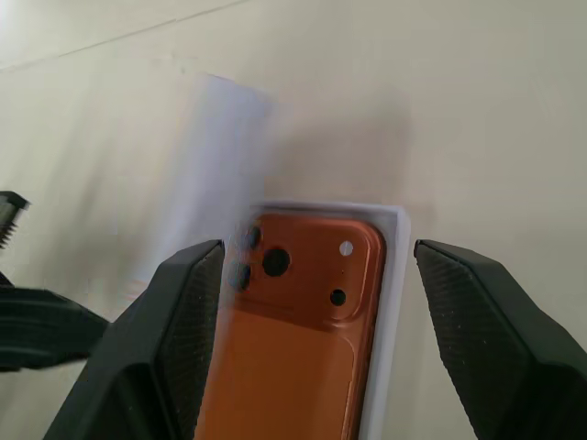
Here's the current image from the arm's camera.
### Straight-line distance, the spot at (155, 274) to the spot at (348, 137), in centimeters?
I get 13.1cm.

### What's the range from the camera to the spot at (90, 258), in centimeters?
It's about 25.3cm away.

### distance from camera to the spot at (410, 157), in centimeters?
The camera is 16.2cm from the spot at (410, 157).

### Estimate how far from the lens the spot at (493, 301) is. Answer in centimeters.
I'd estimate 6.5cm.

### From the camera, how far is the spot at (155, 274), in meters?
Maybe 0.073m.

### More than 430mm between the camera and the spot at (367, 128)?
no

